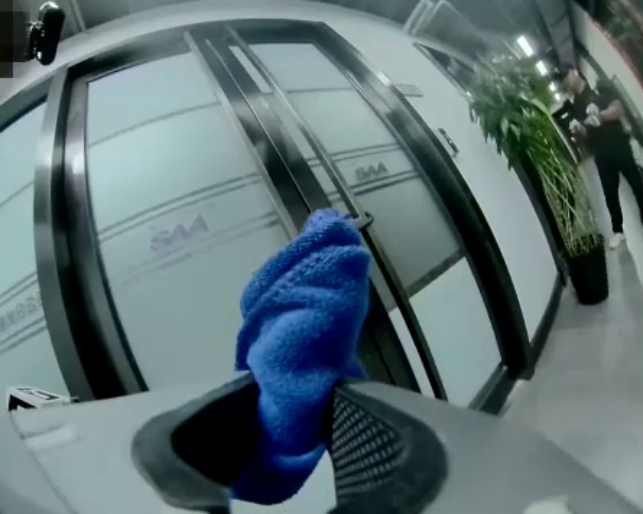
Length of the straight line joining the spot at (331, 374) and the blue cloth seen at (299, 327)?
Answer: 28 millimeters
The blue cloth seen at (299, 327) is how far from the camera?
Answer: 89 millimeters
Give the depth of the spot at (421, 301) relative to the camera.
Answer: 843 millimeters
